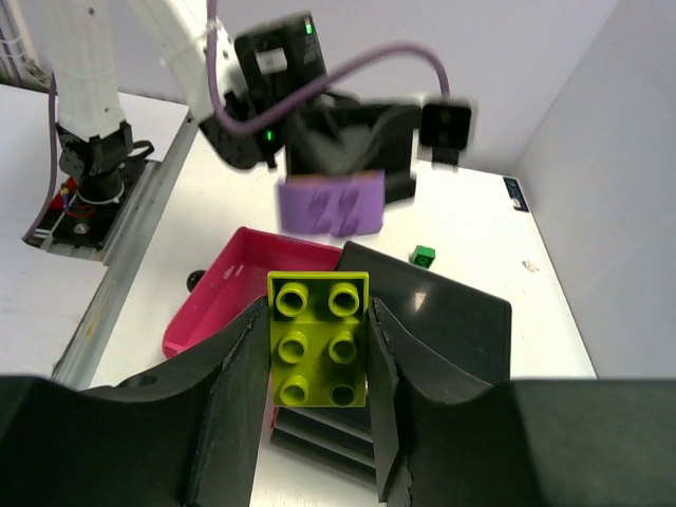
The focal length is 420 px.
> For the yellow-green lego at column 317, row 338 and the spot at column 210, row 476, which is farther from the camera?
the yellow-green lego at column 317, row 338
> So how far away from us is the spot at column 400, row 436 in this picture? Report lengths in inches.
2.8in
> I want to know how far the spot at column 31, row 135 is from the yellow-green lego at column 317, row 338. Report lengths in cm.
81.2cm
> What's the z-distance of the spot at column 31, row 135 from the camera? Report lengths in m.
0.707m
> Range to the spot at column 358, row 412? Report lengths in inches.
13.7in
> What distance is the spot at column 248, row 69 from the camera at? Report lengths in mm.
356mm
